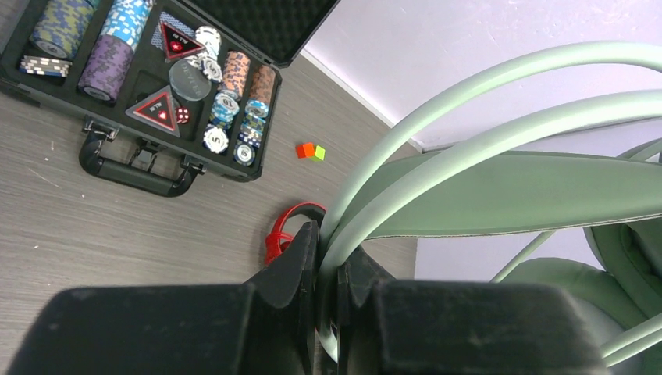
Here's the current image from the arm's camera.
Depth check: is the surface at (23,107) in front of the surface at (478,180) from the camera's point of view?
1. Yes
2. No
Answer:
2
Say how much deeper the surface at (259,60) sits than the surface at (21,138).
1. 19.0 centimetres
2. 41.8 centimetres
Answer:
1
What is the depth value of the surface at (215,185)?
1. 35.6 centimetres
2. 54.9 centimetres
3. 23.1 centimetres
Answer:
2
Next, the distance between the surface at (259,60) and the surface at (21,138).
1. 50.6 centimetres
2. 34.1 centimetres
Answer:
2
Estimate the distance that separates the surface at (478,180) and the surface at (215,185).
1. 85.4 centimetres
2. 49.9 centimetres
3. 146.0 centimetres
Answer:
2
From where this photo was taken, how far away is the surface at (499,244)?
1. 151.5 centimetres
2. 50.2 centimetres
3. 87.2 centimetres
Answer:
3
